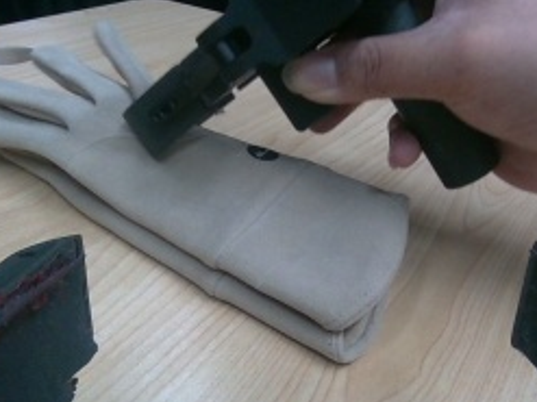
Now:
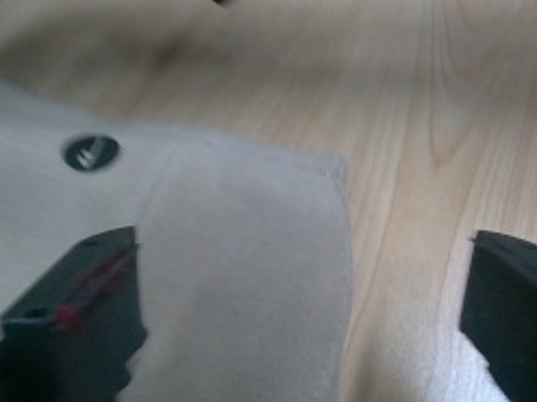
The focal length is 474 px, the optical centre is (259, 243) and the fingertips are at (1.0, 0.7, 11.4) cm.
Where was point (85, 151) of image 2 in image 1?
[260, 151]
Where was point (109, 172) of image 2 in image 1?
[270, 163]
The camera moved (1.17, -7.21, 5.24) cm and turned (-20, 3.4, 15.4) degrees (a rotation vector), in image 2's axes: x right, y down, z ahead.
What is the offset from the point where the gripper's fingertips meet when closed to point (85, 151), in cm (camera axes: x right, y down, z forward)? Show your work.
Match in image 1: (260, 151)
Lens distortion: small
With the camera's turn undone = (260, 151) rotated by (20, -3.4, -15.4) degrees = (177, -32)
Parallax in y = -32 - 151 = -183 px
Pixels from centre = -32 - 243 = -275 px
Depth = (focal length * move down - pixels from centre * move ahead) / parallax = (474 * (-7.21) - (-275) * 5.24) / (-183) = (-3417.54 - (-1441)) / (-183) = -1976.54 / (-183) = 10.8 cm
Right of the camera = (x - centre x) * depth / focal length = (85 - 259) * 10.8 / 474 = -4.0 cm
Down from the camera = (y - centre y) * depth / focal length = (151 - 243) * 10.8 / 474 = -2.1 cm
Offset = (right, down, depth) - fingertips = (-4.0, -2.1, 10.8) - (1.0, 0.7, 11.4) = (-5.0, -2.8, -0.6) cm
Between the fingers? no
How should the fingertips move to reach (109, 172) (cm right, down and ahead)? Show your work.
Match in image 1: (270, 163)
Lens distortion: small
With the camera's turn undone = (270, 163) rotated by (20, -3.4, -15.4) degrees = (193, -20)
Parallax in y = -20 - 172 = -192 px
Pixels from centre = -20 - 243 = -263 px
Depth = (focal length * move down - pixels from centre * move ahead) / parallax = (474 * (-7.21) - (-263) * 5.24) / (-192) = (-3417.54 - (-1378.12)) / (-192) = -2039.42 / (-192) = 10.6 cm
Right of the camera = (x - centre x) * depth / focal length = (109 - 259) * 10.6 / 474 = -3.4 cm
Down from the camera = (y - centre y) * depth / focal length = (172 - 243) * 10.6 / 474 = -1.6 cm
Offset = (right, down, depth) - fingertips = (-3.4, -1.6, 10.6) - (1.0, 0.7, 11.4) = (-4.4, -2.3, -0.8) cm
Between the fingers? no
